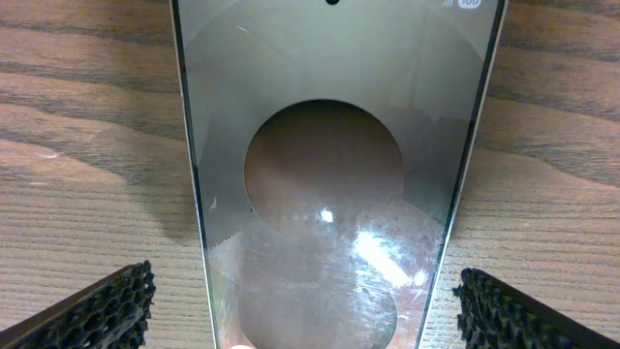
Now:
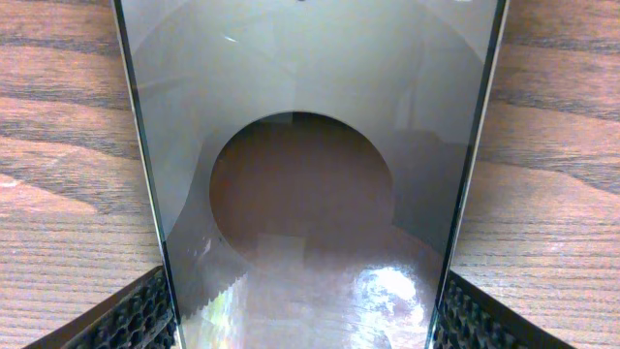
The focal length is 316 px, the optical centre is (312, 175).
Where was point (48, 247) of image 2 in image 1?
[81, 214]
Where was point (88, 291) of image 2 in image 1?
[115, 254]
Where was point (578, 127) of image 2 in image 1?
[549, 118]
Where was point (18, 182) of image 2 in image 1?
[58, 154]
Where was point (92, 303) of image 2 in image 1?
[118, 266]
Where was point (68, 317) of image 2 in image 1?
[95, 278]
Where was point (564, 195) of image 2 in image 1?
[536, 177]
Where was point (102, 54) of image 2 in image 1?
[139, 43]
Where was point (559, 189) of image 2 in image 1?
[532, 172]
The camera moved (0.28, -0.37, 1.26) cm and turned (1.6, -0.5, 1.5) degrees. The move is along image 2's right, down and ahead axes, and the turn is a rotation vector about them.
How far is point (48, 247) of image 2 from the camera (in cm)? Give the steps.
In image 1: (81, 214)
Lens distortion: small
With the camera's turn undone = (81, 214) rotated by (-1.6, 0.5, -1.5) degrees = (85, 229)
Shift in x = 85 - 48 = 37 px
Pixels from centre = 85 - 312 = -227 px
Depth = (focal length · move right - pixels from centre · move ahead) / shift = (316 · 0.28 - (-227) · 1.26) / 37 = (88.48 - (-286.02)) / 37 = 374.5 / 37 = 10.1 cm
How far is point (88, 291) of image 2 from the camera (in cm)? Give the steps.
In image 1: (115, 254)
Lens distortion: small
With the camera's turn undone = (115, 254) rotated by (-1.6, 0.5, -1.5) degrees = (120, 268)
Shift in x = 120 - 88 = 32 px
Pixels from centre = 120 - 312 = -192 px
Depth = (focal length · move right - pixels from centre · move ahead) / shift = (316 · 0.28 - (-192) · 1.26) / 32 = (88.48 - (-241.92)) / 32 = 330.4 / 32 = 10.3 cm
